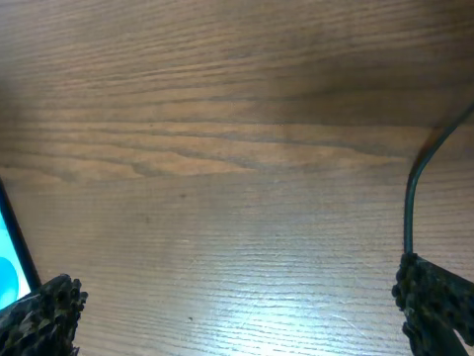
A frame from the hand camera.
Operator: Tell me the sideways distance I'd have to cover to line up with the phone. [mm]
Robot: Left: 212 mm
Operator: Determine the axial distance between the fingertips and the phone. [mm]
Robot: 162 mm
